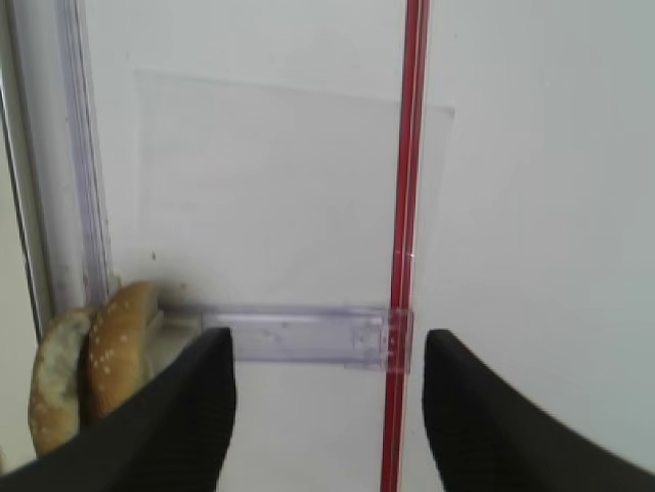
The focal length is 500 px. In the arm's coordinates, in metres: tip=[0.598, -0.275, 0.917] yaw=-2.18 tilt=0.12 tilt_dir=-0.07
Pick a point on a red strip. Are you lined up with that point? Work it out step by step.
Red strip: pixel (401, 257)
Spot straight below the gripper: (345, 217)
Error right in the picture ≈ 0.030 m
Error up in the picture ≈ -0.022 m
Picture right, in the arm's axes = (cos(yaw), sin(yaw)) = (cos(-2.18), sin(-2.18)) = (-0.572, -0.820)
Picture up, in the arm's axes = (-sin(yaw), cos(yaw)) = (0.820, -0.572)
Move = error right × picture right + error up × picture up = 0.030 × (-0.572, -0.820) + (-0.022) × (0.820, -0.572) = (-0.035, -0.012) m
Target = tip + move = (0.598, -0.275) + (-0.035, -0.012) = (0.563, -0.287) m
Length of the move = √((-0.035)² + (-0.012)²) = 0.037 m
Lined up (within 0.02 m)? 0.037 ≥ 0.02, so no
